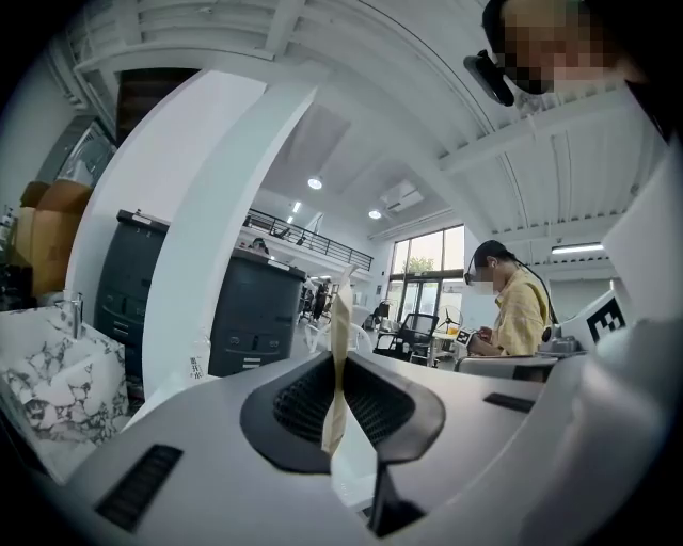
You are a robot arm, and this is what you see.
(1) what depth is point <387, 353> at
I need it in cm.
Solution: About 172.7 cm
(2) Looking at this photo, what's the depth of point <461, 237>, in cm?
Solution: About 439.7 cm
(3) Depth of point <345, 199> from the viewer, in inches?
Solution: About 240.9 in
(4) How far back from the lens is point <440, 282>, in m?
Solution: About 4.764 m
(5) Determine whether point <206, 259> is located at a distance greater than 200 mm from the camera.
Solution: Yes
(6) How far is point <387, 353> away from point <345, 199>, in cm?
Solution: About 589.6 cm
